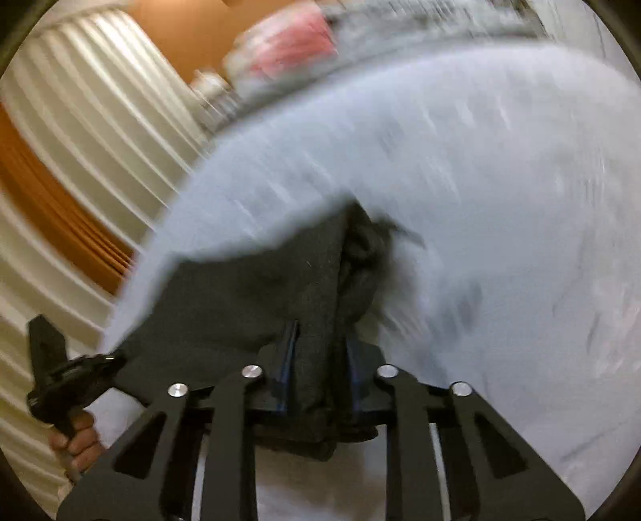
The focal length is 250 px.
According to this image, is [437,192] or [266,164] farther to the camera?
[266,164]

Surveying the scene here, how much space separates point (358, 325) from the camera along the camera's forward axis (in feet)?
0.47

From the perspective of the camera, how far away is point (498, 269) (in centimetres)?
11.8

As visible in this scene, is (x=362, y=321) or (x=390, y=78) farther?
(x=390, y=78)

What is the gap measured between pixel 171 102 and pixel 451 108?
2143mm

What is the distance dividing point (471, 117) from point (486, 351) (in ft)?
0.78

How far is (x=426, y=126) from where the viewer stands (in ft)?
0.72

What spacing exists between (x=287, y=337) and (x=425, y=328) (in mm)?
76

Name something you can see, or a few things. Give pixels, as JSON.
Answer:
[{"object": "pants", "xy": [260, 296]}]

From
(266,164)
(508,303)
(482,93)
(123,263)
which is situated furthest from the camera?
(123,263)

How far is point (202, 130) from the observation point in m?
1.66

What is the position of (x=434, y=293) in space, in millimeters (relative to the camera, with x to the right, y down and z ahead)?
(67, 19, 132)

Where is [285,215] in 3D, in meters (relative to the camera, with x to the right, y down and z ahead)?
(-0.034, -0.046, 0.243)

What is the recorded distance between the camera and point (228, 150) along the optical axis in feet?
1.70

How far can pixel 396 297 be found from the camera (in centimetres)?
14.2

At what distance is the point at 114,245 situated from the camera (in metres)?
0.97

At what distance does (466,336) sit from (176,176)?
1.82 metres

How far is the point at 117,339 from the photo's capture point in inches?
12.25
